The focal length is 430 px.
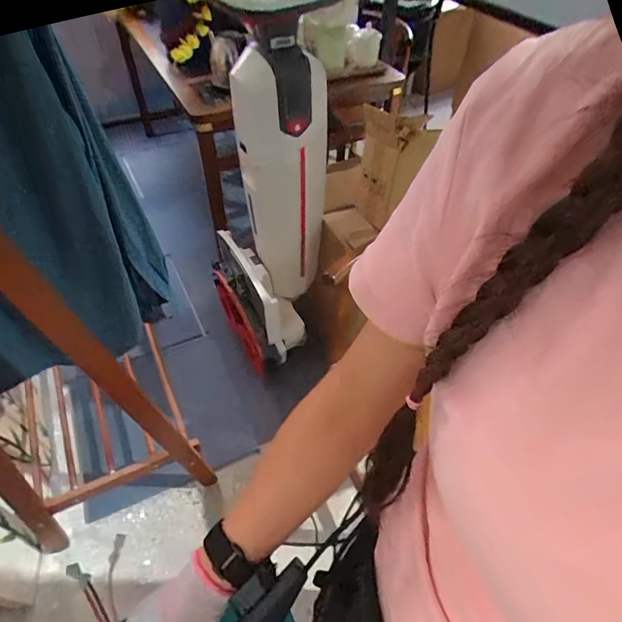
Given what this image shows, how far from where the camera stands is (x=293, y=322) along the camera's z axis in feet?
4.839

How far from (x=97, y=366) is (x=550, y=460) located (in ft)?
2.545

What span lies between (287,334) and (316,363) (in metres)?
0.196

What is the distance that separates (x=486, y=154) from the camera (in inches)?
6.99

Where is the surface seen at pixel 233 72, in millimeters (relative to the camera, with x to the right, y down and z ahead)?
(-172, -528, 944)

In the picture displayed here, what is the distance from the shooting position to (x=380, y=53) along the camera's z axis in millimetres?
1583

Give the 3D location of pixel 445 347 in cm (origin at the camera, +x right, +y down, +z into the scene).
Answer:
(6.3, 1.7, 20.0)

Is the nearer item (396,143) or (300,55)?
(300,55)

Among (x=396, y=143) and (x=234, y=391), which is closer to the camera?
(x=396, y=143)

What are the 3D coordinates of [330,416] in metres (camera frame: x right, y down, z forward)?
(0.016, 0.086, 0.347)

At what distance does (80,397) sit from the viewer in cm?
146.3

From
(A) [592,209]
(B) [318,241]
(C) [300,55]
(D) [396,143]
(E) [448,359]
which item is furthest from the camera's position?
(B) [318,241]

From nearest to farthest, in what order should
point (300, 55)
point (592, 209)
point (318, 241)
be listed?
1. point (592, 209)
2. point (300, 55)
3. point (318, 241)

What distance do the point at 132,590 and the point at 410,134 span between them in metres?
1.427

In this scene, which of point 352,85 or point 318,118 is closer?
point 318,118

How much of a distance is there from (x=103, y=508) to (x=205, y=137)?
1.234 m

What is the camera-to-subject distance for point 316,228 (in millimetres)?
1372

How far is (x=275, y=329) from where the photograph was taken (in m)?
1.437

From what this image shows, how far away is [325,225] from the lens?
1.396 meters

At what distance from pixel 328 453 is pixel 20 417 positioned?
1.234 meters

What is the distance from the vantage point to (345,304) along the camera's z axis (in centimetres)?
159.1

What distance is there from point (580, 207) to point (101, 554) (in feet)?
4.614

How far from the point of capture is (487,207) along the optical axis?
0.175m
